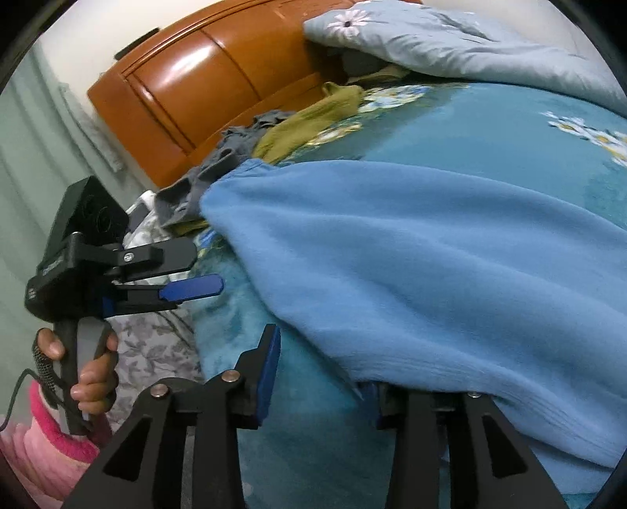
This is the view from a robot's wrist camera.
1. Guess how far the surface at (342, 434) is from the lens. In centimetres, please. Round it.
10 centimetres
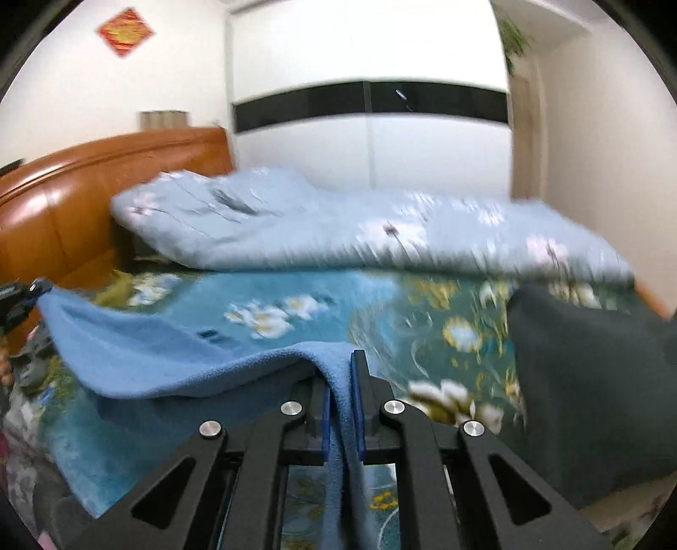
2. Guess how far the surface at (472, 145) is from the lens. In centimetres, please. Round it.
139 centimetres
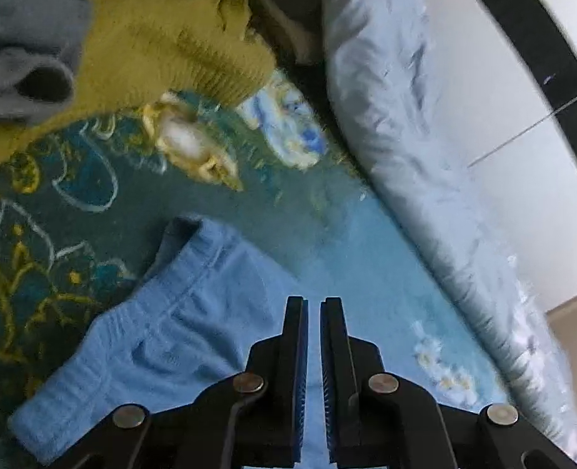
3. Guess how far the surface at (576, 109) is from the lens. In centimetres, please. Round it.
139 centimetres
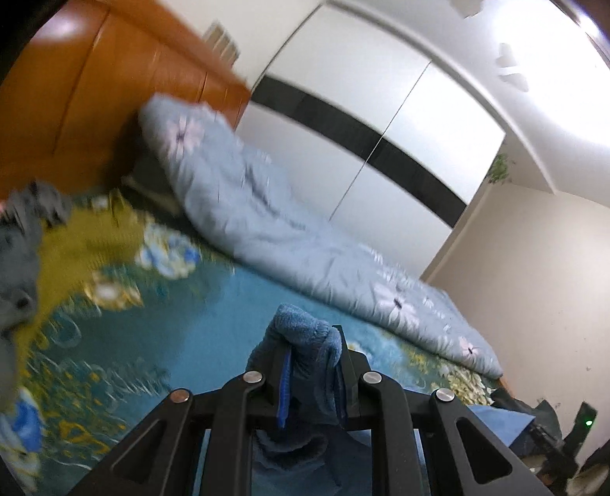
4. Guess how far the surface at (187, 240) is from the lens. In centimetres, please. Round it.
61 centimetres
